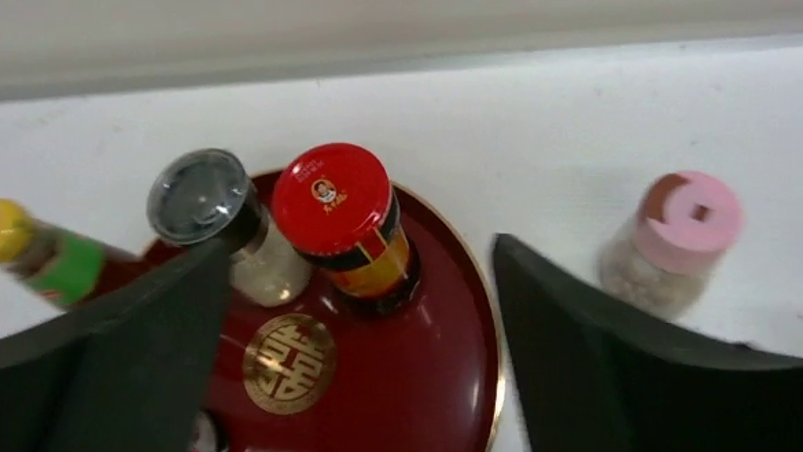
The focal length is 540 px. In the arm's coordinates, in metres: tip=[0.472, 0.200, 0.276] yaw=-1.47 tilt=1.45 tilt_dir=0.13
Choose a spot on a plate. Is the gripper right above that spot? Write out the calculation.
Plate: at (450, 382)
Spot straight below the gripper: (455, 409)
Offset right in the image ≈ -0.001 m
Offset up in the image ≈ 0.016 m
Image right, in the arm's axes = (cos(yaw), sin(yaw)) = (cos(-1.47), sin(-1.47)) = (0.101, -0.995)
Image up, in the arm's axes = (-sin(yaw), cos(yaw)) = (0.995, 0.101)
Move = offset right × image right + offset up × image up = -0.001 × (0.101, -0.995) + 0.016 × (0.995, 0.101) = (0.016, 0.003) m
New position = tip + move = (0.472, 0.200) + (0.016, 0.003) = (0.488, 0.203) m
Length of the move = √(0.016² + 0.003²) = 0.016 m
Lined up (within 0.02 m)? 0.016 < 0.02, so yes
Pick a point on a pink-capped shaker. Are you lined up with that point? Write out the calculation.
Pink-capped shaker: at (670, 236)
Spot straight below the gripper: (455, 409)
Offset right in the image ≈ 0.125 m
Offset up in the image ≈ 0.058 m
Image right, in the arm's axes = (cos(yaw), sin(yaw)) = (cos(-1.47), sin(-1.47)) = (0.101, -0.995)
Image up, in the arm's axes = (-sin(yaw), cos(yaw)) = (0.995, 0.101)
Move = offset right × image right + offset up × image up = 0.125 × (0.101, -0.995) + 0.058 × (0.995, 0.101) = (0.070, -0.119) m
New position = tip + move = (0.472, 0.200) + (0.070, -0.119) = (0.542, 0.081) m
Length of the move = √(0.070² + (-0.119)²) = 0.138 m
Lined up (within 0.02 m)? 0.138 ≥ 0.02, so no
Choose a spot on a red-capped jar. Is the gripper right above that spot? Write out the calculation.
Red-capped jar: at (336, 208)
Spot straight below the gripper: (455, 409)
Offset right in the image ≈ -0.041 m
Offset up in the image ≈ 0.079 m
Image right, in the arm's axes = (cos(yaw), sin(yaw)) = (cos(-1.47), sin(-1.47)) = (0.101, -0.995)
Image up, in the arm's axes = (-sin(yaw), cos(yaw)) = (0.995, 0.101)
Move = offset right × image right + offset up × image up = -0.041 × (0.101, -0.995) + 0.079 × (0.995, 0.101) = (0.074, 0.049) m
New position = tip + move = (0.472, 0.200) + (0.074, 0.049) = (0.546, 0.249) m
Length of the move = √(0.074² + 0.049²) = 0.089 m
Lined up (within 0.02 m)? 0.089 ≥ 0.02, so no
